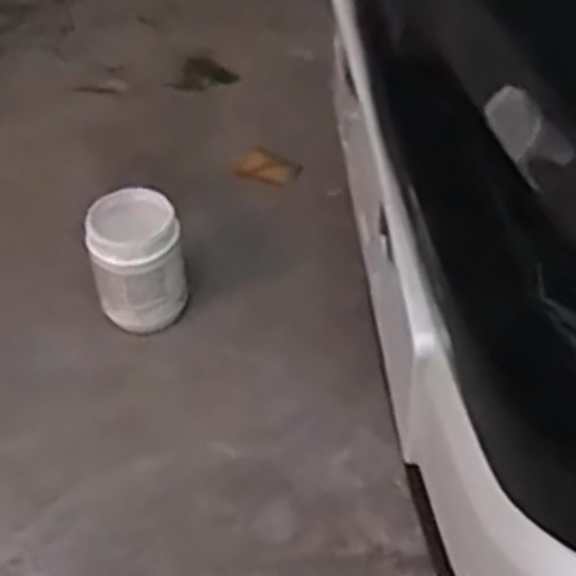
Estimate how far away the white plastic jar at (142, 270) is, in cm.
112.0
